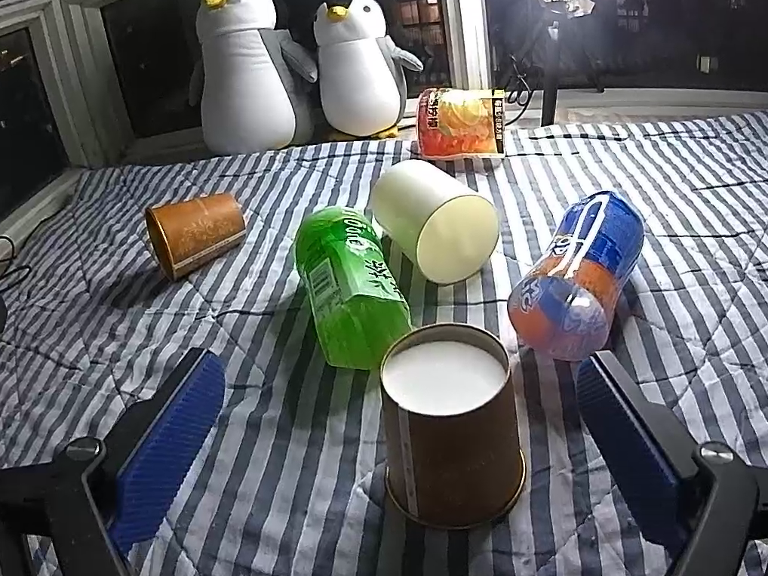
Which is safer from a crop that removes the bottom part of the photo, the brown paper cup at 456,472 or the green bottle at 360,312? Answer: The green bottle
If objects were handed over in order from the top of the image to the bottom, which of the brown paper cup or the green bottle at 360,312 would be handed over last? Answer: The brown paper cup
